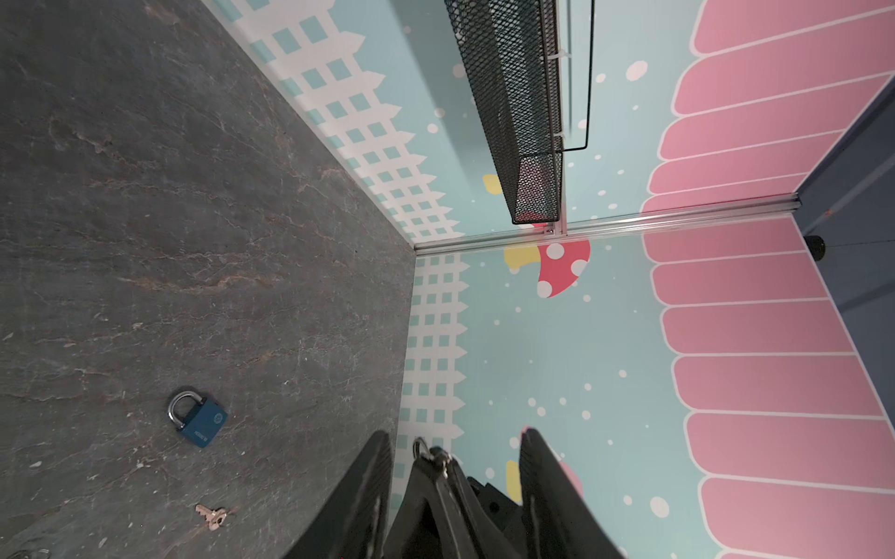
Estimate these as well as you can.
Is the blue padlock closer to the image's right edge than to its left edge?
no
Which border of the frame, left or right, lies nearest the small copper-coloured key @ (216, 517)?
left
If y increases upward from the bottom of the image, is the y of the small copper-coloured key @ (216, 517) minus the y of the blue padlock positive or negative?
negative
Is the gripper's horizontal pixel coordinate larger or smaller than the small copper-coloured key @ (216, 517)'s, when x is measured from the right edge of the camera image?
smaller
